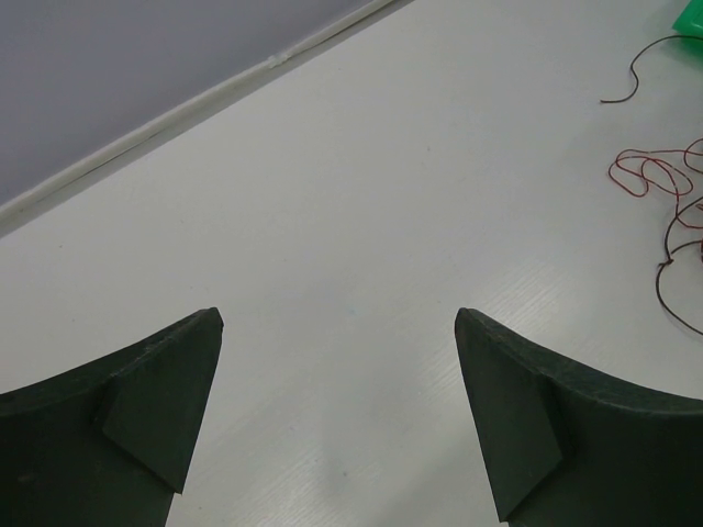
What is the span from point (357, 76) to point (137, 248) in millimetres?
302

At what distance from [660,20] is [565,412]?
611mm

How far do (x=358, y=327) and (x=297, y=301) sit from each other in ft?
0.192

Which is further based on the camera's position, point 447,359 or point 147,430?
point 447,359

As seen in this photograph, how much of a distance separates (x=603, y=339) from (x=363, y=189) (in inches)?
9.65

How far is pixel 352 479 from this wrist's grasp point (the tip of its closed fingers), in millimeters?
207

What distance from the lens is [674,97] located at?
442mm

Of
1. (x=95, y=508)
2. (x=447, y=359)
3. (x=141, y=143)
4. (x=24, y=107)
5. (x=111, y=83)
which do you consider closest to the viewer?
(x=95, y=508)

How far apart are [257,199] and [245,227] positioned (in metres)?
0.034

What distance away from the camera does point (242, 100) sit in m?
0.485

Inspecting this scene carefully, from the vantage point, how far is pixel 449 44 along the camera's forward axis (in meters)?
0.503

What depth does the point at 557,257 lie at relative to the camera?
0.371 meters

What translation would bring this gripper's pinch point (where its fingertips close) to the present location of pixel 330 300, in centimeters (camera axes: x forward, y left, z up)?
(22.0, 1.5, -1.0)

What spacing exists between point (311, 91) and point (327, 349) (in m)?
0.299

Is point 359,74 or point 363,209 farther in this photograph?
point 359,74

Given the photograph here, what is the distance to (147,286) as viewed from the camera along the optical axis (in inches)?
15.29

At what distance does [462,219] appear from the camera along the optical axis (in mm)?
395

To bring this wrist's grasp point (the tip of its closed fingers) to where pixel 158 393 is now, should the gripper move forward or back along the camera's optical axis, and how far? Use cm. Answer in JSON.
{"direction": "back", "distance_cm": 4.6}

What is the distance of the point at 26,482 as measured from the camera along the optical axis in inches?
2.49

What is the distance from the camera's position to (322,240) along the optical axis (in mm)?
396

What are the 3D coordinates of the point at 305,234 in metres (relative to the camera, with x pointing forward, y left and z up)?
(0.400, 0.045, 0.033)

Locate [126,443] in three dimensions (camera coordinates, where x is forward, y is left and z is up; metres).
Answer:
(0.089, 0.048, -0.036)

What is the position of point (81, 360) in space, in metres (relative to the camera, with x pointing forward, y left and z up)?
(0.361, 0.231, -0.077)

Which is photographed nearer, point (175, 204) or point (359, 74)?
point (175, 204)

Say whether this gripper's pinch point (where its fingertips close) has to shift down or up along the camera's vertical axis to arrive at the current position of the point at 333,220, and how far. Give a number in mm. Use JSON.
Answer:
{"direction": "up", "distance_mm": 63}

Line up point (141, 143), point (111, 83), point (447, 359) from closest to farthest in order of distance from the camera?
1. point (447, 359)
2. point (111, 83)
3. point (141, 143)

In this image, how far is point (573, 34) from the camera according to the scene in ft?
1.621
